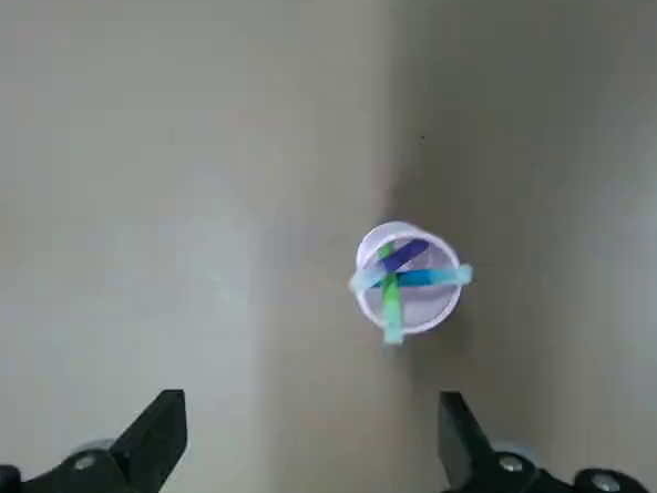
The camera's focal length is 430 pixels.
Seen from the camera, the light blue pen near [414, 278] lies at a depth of 381 millimetres.
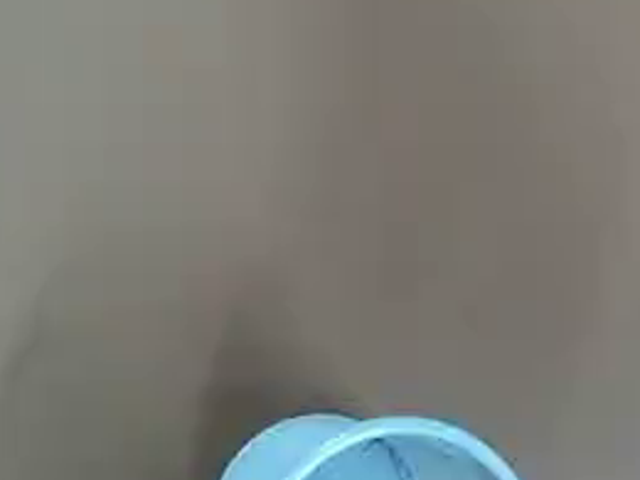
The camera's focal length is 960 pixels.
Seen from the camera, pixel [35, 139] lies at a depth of 351 millimetres.
